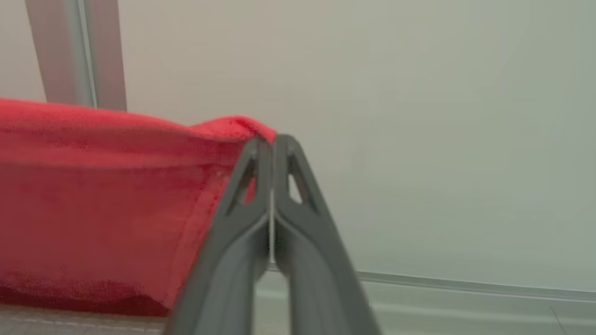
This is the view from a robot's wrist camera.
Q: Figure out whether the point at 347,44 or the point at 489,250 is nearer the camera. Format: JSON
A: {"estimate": "point at 347,44"}
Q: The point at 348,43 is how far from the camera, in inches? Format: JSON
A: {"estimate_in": 14.8}
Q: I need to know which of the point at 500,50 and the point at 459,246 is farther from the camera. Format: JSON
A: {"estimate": "point at 459,246"}
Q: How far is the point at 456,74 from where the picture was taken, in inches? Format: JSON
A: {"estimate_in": 15.9}
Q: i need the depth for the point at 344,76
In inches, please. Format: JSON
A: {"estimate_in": 15.6}
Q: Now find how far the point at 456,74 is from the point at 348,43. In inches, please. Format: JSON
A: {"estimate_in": 4.2}
